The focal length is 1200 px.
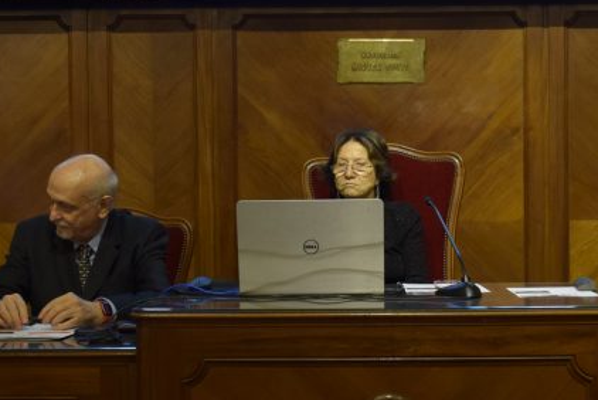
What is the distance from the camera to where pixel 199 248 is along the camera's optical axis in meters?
4.66

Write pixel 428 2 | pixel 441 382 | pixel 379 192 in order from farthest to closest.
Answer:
pixel 428 2 → pixel 379 192 → pixel 441 382

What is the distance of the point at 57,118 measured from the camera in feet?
15.5

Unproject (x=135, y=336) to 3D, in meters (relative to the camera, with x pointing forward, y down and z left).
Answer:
(2.51, 0.28, 0.34)

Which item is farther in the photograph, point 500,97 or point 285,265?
point 500,97

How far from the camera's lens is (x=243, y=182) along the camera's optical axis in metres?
4.68

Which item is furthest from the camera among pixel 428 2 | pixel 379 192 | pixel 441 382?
pixel 428 2

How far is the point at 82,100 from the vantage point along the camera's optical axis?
468 cm

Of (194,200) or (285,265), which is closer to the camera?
(285,265)

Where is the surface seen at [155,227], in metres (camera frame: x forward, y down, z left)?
(3.53, 0.08, 0.42)

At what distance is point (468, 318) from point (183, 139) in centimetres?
250

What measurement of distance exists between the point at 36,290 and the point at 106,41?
1.46m

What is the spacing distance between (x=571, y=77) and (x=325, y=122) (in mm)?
958

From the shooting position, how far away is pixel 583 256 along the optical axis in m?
4.57

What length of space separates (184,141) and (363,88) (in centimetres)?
72

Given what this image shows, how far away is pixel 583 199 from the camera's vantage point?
4.58 metres

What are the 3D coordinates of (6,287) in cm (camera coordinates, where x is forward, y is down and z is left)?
(345, 25, 83)

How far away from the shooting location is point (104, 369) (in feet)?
8.04

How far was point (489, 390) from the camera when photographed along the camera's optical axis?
7.69 ft

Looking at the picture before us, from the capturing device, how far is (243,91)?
4665 millimetres

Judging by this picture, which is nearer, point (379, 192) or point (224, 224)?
point (379, 192)

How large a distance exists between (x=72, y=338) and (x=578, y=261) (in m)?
2.49

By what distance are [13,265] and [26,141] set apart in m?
1.31
